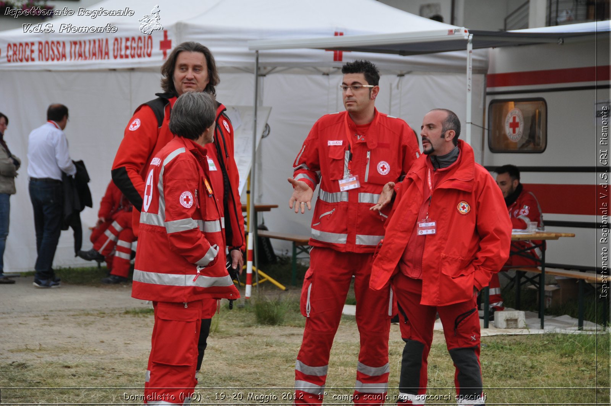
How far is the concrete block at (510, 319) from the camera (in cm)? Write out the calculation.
Opposite edges: (494, 319), (525, 319)
Actual span ≈ 32.9 cm
Apparent span = 525 - 494 = 31 px
Focal length ≈ 1430 px
Depth = focal length × actual span / apparent span = 1430 × 32.9 / 31 = 1517.6 cm
